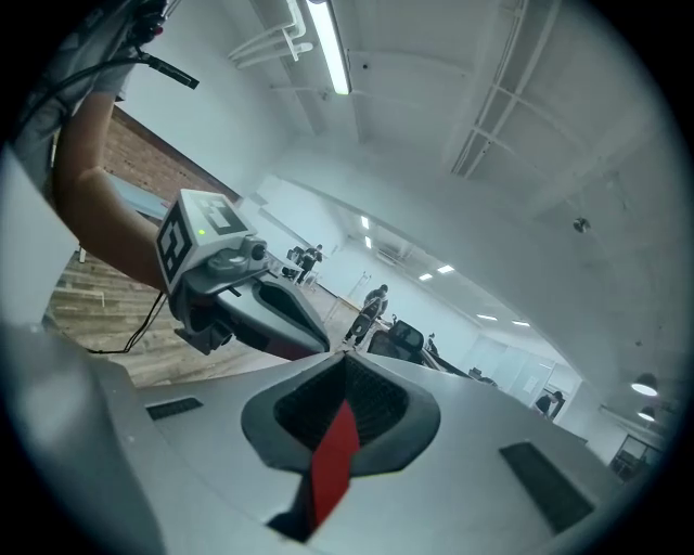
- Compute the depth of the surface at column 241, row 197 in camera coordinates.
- 264.1 centimeters.
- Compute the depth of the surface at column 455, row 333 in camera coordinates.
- 580.2 centimeters.
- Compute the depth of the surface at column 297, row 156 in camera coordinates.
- 268.1 centimeters.
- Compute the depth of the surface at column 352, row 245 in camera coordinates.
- 690.7 centimeters.
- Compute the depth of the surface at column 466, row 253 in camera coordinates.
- 198.8 centimeters.
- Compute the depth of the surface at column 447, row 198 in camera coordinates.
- 207.2 centimeters.
